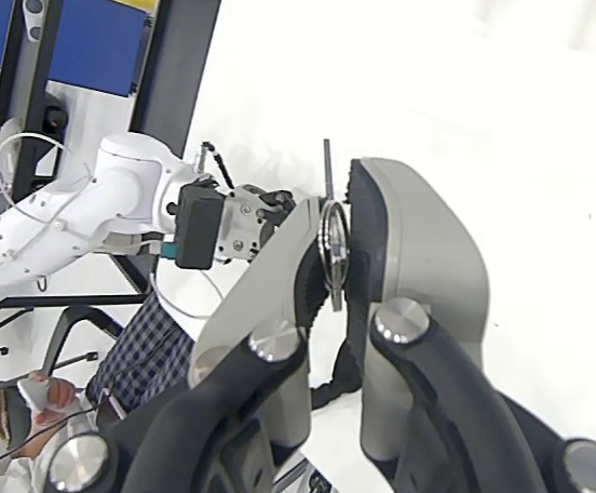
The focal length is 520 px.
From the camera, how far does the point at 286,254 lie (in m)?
0.113

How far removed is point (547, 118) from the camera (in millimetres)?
333

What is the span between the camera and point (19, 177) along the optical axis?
1.063 meters

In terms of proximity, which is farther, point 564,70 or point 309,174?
point 309,174

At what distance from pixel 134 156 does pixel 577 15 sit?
0.440 metres

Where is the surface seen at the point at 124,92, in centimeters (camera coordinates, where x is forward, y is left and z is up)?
(225.9, 76.2, 66.7)

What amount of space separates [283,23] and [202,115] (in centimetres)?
21.4

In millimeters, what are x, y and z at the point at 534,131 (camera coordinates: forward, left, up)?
(338, -163, 79)

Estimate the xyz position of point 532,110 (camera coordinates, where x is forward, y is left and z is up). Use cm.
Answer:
(34.2, -16.4, 9.5)

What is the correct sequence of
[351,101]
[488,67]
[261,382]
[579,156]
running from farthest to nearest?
1. [351,101]
2. [488,67]
3. [579,156]
4. [261,382]

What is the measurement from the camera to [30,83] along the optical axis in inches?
40.35

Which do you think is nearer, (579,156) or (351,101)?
(579,156)

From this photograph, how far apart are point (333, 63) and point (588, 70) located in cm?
30.2

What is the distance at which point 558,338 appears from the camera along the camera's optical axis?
1.192 feet

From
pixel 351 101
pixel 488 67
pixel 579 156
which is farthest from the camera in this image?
pixel 351 101

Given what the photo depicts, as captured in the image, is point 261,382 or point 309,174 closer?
point 261,382

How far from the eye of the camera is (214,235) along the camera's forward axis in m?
0.451

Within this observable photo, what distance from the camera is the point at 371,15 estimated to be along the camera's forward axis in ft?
1.675

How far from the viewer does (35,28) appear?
1065 millimetres

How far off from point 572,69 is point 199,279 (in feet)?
1.897

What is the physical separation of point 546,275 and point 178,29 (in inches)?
47.56

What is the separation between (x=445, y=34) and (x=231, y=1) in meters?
0.426

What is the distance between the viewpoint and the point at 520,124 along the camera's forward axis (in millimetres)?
346
